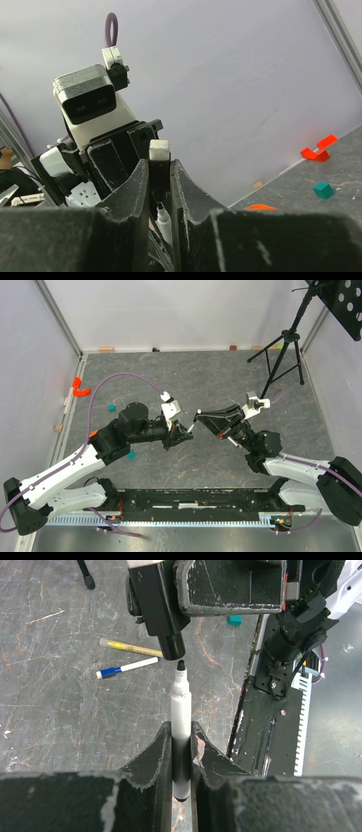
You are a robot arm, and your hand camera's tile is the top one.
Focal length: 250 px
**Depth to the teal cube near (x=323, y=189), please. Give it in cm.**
54.8 centimetres from the camera.

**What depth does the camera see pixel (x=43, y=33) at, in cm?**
About 70.0 centimetres from the camera.

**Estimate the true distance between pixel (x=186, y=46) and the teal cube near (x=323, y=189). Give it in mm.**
They're about 522 millimetres apart.

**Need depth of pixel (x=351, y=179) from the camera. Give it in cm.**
I'd say 56.4 centimetres.

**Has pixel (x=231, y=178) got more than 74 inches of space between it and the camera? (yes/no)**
no

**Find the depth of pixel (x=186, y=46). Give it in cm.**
Somewhere near 74.3 centimetres.

